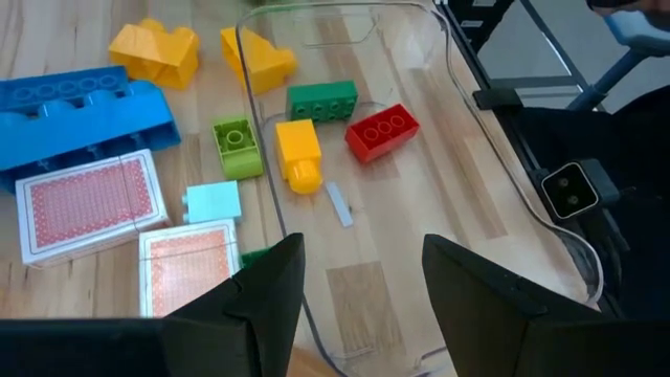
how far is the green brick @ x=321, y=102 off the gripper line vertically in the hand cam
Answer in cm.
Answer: Roughly 2.7 cm up.
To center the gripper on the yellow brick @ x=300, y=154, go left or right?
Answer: For the yellow brick @ x=300, y=154, it's left.
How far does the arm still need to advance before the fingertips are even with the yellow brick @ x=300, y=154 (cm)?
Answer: About 17.3 cm, forward only.
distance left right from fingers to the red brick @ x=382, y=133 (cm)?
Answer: 3.1 cm right, more or less.
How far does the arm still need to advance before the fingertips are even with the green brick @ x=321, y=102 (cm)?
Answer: 22.0 cm in the pointing direction.
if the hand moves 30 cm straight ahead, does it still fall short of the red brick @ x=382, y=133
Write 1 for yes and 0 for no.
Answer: 0
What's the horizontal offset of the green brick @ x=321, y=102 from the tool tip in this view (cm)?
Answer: It's 2.5 cm left.
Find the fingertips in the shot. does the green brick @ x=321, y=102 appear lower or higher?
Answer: In the shot, the green brick @ x=321, y=102 appears higher than the fingertips.
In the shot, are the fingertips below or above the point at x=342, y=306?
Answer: In the shot, the fingertips are above the point at x=342, y=306.
